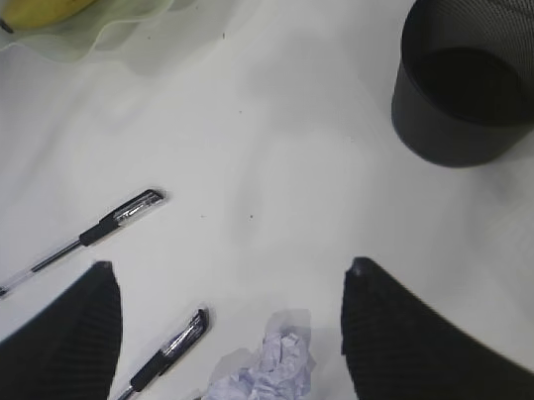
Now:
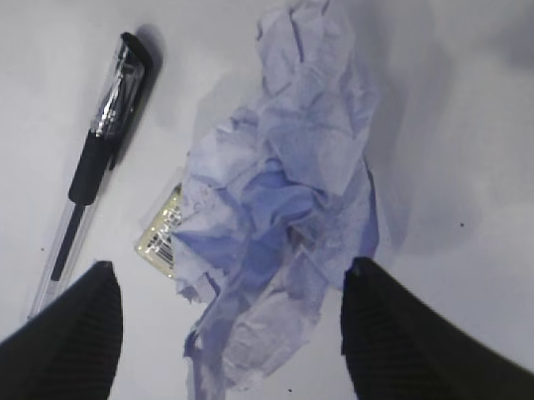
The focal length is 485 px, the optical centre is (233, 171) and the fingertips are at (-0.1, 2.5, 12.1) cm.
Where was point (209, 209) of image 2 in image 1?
out of view
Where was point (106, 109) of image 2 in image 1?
[174, 342]
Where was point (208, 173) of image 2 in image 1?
[218, 399]
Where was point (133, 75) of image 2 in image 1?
[195, 330]
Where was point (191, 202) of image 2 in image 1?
out of view
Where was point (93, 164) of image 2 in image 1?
[152, 366]
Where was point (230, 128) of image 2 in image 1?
[237, 379]
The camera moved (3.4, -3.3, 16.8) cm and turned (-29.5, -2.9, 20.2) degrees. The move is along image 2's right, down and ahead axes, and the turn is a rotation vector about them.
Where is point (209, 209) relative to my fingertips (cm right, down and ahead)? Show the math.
In image 1: out of view, so can't triangulate
Depth ≈ 15.2 cm
Right of the camera = (x - centre x) × depth / focal length = (209 - 233) × 15.2 / 485 = -0.8 cm
Down from the camera = (y - centre y) × depth / focal length = (209 - 171) × 15.2 / 485 = 1.2 cm
Offset = (right, down, depth) - fingertips = (-0.8, 1.2, 15.2) - (-0.1, 2.5, 12.1) = (-0.7, -1.3, 3.1) cm
Between the fingers? no
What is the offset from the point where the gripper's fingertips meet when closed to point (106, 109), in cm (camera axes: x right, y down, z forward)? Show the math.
In image 1: (174, 342)
Lens distortion: small
With the camera's turn undone = (174, 342) rotated by (29.5, 2.9, -20.2) degrees = (217, 95)
Shift in x = 217 - 106 = 111 px
Pixels from centre = 217 - 233 = -16 px
Depth = (focal length × move right - pixels from centre × move ahead) / shift = (485 × 3.4 - (-16) × 16.8) / 111 = (1649 - (-268.8)) / 111 = 1917.8 / 111 = 17.3 cm
Right of the camera = (x - centre x) × depth / focal length = (106 - 233) × 17.3 / 485 = -4.5 cm
Down from the camera = (y - centre y) × depth / focal length = (109 - 171) × 17.3 / 485 = -2.2 cm
Offset = (right, down, depth) - fingertips = (-4.5, -2.2, 17.3) - (-0.1, 2.5, 12.1) = (-4.4, -4.7, 5.2) cm
Between the fingers? no
